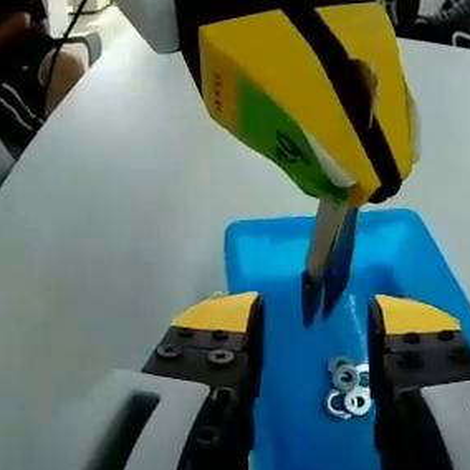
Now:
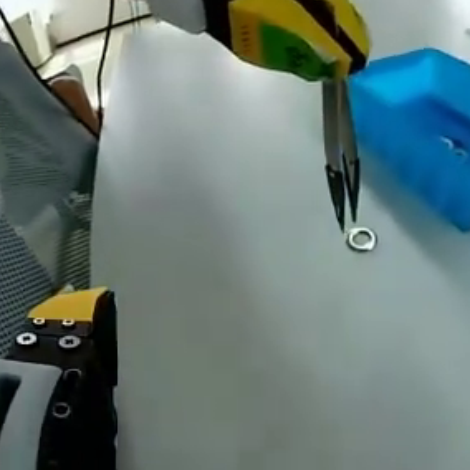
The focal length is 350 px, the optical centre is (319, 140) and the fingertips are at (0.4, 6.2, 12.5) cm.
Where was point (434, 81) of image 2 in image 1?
[397, 255]
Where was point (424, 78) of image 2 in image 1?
[384, 243]
